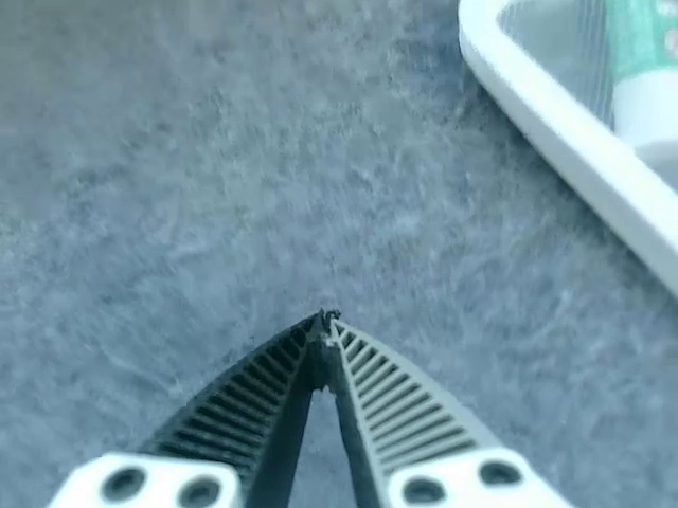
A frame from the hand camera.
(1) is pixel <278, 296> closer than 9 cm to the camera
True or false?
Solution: False
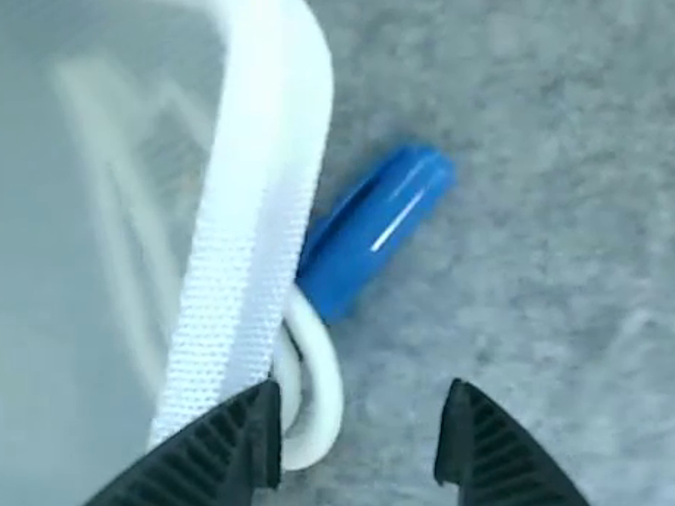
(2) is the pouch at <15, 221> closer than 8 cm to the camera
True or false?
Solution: False
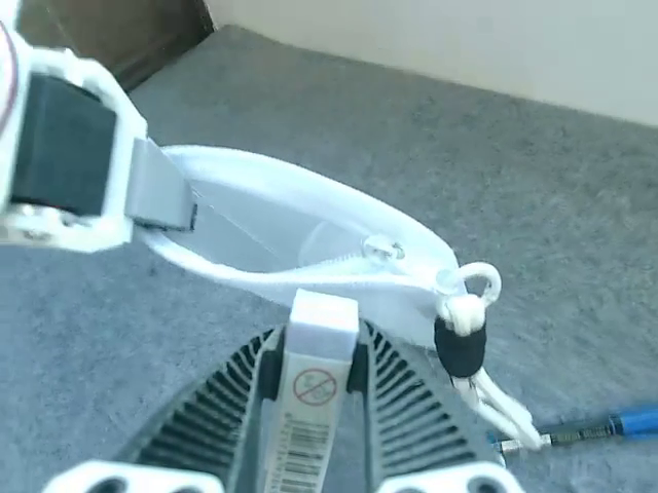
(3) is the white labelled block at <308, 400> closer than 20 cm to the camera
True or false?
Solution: True
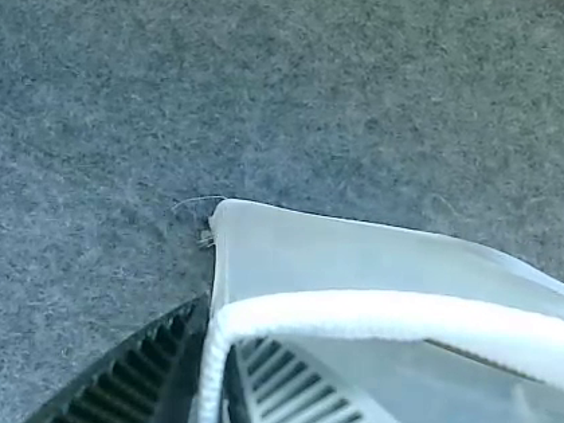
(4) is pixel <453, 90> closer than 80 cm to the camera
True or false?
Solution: True
